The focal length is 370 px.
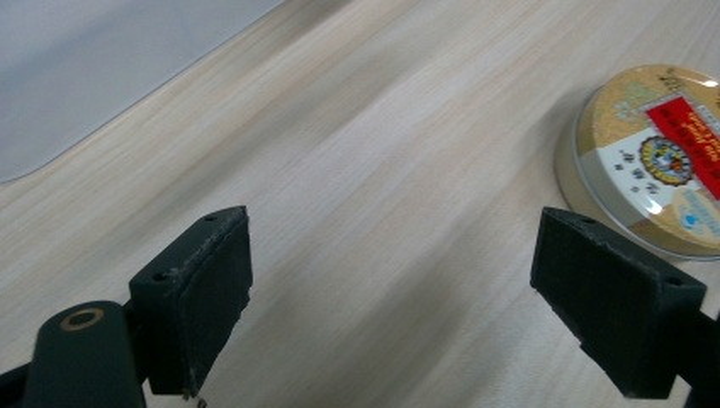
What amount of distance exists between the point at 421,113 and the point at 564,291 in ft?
0.290

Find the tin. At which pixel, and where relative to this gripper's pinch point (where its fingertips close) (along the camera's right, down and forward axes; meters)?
(646, 160), offset (0.084, -0.022, 0.006)

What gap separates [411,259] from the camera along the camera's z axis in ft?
0.420

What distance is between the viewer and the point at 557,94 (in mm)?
157

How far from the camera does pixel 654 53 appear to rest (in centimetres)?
16.9

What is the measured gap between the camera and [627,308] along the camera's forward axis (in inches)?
2.64

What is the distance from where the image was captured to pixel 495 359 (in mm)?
120

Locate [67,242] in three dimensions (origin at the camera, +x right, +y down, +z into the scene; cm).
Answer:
(-9.7, 1.2, 12.1)

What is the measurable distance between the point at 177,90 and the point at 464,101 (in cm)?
11.4

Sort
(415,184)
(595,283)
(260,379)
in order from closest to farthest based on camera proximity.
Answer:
(595,283)
(260,379)
(415,184)

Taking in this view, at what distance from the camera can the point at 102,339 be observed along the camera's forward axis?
56 mm

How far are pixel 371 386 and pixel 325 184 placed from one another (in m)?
0.069

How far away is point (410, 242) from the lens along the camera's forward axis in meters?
0.130

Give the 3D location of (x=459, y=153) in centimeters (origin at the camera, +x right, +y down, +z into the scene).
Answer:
(3.8, -2.0, 14.3)

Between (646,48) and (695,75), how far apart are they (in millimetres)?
44

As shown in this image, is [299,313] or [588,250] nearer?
[588,250]

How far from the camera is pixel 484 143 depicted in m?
0.146

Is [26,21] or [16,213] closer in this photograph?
[16,213]
